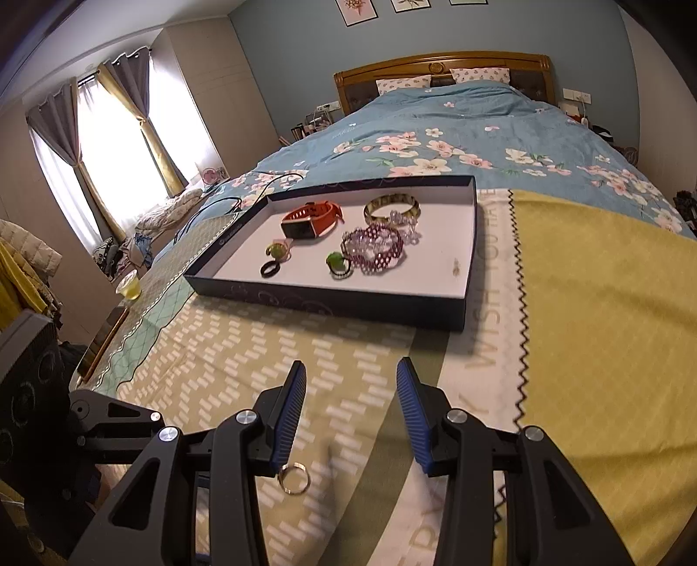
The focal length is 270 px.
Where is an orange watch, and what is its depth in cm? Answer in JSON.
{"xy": [306, 223], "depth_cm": 28.1}
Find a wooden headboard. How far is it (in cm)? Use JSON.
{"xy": [356, 91], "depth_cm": 178.6}
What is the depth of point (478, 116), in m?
0.993
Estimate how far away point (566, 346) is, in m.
0.127
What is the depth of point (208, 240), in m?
0.417
